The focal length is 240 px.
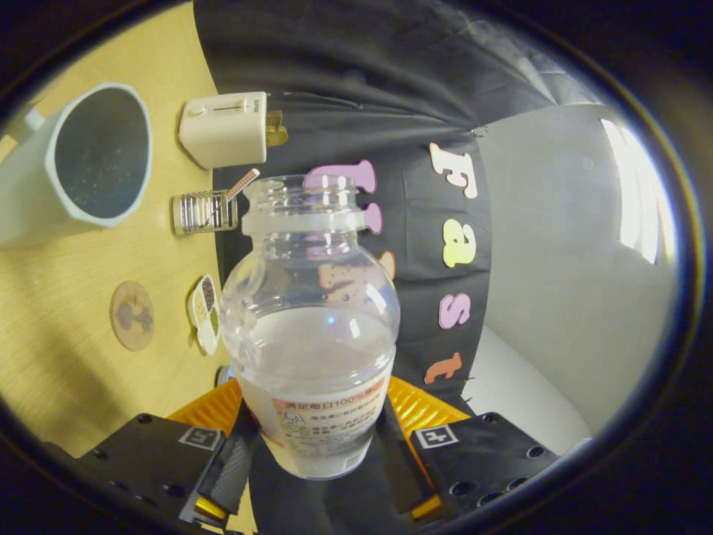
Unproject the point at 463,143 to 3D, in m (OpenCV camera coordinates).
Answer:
(0.649, -0.817, 1.133)

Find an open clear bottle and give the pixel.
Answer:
[313, 328]

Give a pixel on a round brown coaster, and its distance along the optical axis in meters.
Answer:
(131, 316), 0.157 meters

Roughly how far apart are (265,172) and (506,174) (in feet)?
4.83

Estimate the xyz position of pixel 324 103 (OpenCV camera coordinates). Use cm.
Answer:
(-9.7, -78.6, 78.8)

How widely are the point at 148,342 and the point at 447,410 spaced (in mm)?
279

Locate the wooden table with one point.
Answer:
(56, 356)

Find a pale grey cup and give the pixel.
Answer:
[71, 166]

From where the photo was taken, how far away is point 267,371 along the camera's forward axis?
0.07 m

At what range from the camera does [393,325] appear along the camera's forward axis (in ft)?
0.28

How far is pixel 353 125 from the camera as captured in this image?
2.783ft

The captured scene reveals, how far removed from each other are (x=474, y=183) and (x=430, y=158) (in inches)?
14.14

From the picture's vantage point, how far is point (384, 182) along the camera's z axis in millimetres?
924

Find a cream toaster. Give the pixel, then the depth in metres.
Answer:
(226,128), 0.287 metres

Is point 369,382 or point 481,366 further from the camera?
point 481,366

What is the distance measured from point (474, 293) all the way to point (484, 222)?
461 millimetres

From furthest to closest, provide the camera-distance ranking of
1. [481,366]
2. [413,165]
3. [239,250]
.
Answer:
1. [481,366]
2. [413,165]
3. [239,250]

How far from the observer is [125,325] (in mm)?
142

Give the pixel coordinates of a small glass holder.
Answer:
(203,212)

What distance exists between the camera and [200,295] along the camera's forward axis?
1.150 ft

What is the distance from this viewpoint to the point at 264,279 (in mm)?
73

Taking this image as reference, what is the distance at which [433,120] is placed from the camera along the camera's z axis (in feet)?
3.33

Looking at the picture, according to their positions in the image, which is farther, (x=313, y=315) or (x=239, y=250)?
(x=239, y=250)
